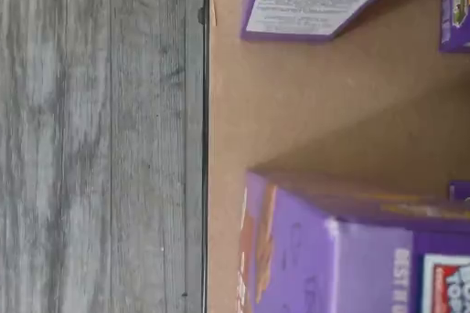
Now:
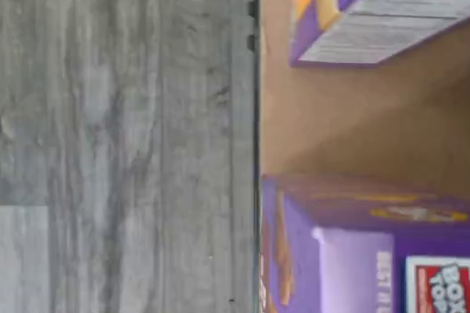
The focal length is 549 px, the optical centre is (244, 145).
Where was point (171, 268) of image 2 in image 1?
[120, 260]
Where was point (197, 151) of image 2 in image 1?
[148, 135]
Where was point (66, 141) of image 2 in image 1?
[7, 124]
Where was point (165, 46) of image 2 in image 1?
[114, 23]
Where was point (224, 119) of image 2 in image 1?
[178, 101]
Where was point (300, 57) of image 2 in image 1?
[247, 27]
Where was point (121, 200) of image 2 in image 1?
[66, 187]
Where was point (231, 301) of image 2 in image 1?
[184, 296]
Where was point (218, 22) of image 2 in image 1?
out of view
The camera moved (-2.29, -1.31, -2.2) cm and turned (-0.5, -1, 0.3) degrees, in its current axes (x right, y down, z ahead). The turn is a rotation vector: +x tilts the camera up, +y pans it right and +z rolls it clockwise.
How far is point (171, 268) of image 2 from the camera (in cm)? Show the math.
Match in image 1: (120, 260)
Lens distortion: small
Without the rotation = (120, 260) rotated by (0.5, 1, -0.3) degrees = (131, 255)
Shift in x = 131 − 171 = -40 px
Pixels from centre = 131 − 244 = -113 px
Depth = (focal length × move right − pixels from centre × move ahead) ÷ shift = (549 × (-2.29) − (-113) × (-2.2)) ÷ (-40) = (-1257.21 − 248.6) ÷ (-40) = -1505.81 ÷ (-40) = 37.6 cm
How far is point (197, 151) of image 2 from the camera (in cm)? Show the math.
Match in image 1: (148, 135)
Lens distortion: small
Without the rotation = (148, 135) rotated by (0.5, 1, -0.3) degrees = (158, 131)
Shift in x = 158 − 197 = -39 px
Pixels from centre = 158 − 244 = -86 px
Depth = (focal length × move right − pixels from centre × move ahead) ÷ shift = (549 × (-2.29) − (-86) × (-2.2)) ÷ (-39) = (-1257.21 − 189.2) ÷ (-39) = -1446.41 ÷ (-39) = 37.1 cm
